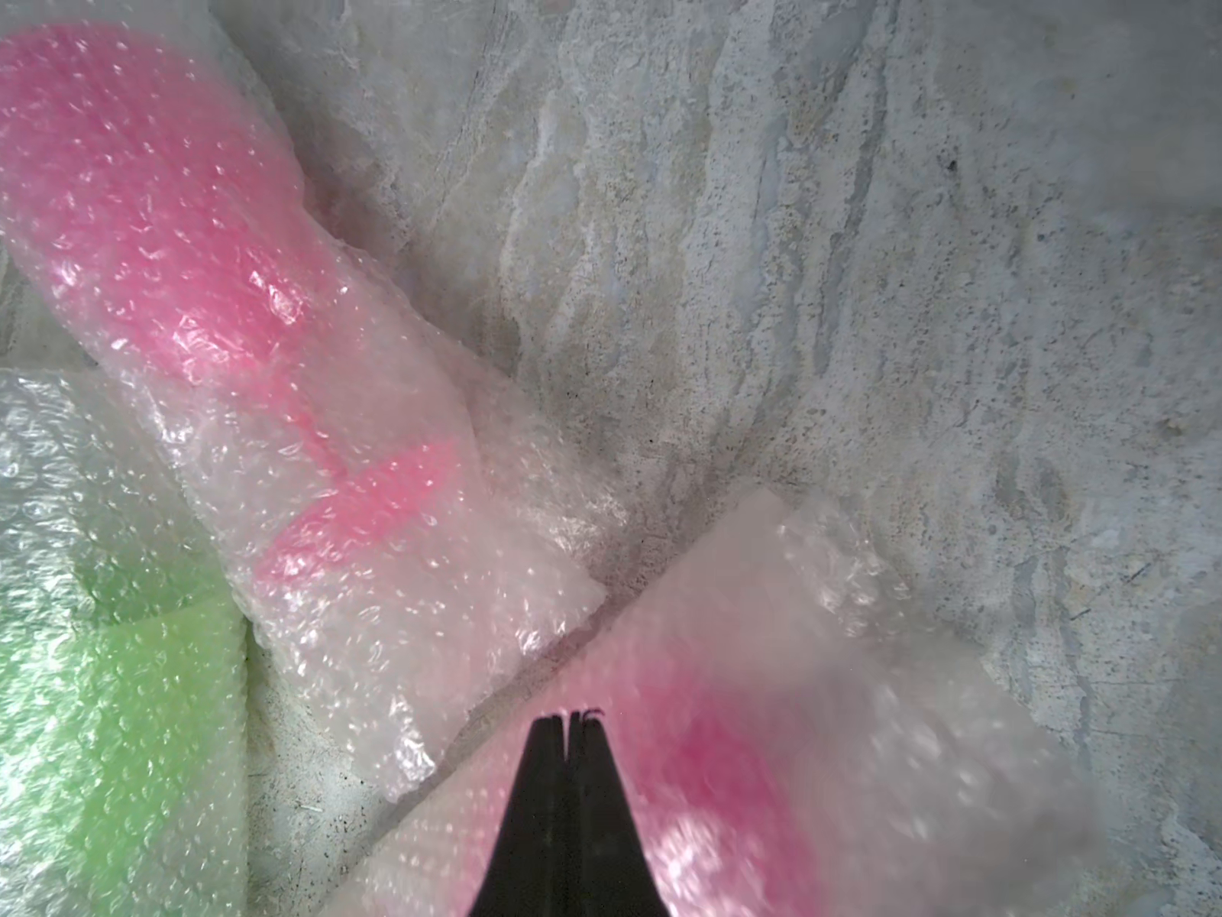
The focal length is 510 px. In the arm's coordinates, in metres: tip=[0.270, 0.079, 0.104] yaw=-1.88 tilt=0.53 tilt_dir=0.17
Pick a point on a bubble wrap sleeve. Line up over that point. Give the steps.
Bubble wrap sleeve: pixel (73, 704)
Spot straight below the gripper: (628, 603)
Error right in the picture ≈ -0.181 m
Error up in the picture ≈ -0.029 m
Picture right, in the arm's axes = (cos(yaw), sin(yaw)) = (cos(-1.88), sin(-1.88)) = (-0.304, -0.953)
Picture up, in the arm's axes = (-sin(yaw), cos(yaw)) = (0.953, -0.304)
Move = error right × picture right + error up × picture up = -0.181 × (-0.304, -0.953) + (-0.029) × (0.953, -0.304) = (0.027, 0.181) m
Target = tip + move = (0.270, 0.079) + (0.027, 0.181) = (0.297, 0.260) m
Length of the move = √(0.027² + 0.181²) = 0.183 m
Already lined up (within 0.02 m)? 0.183 ≥ 0.02, so no
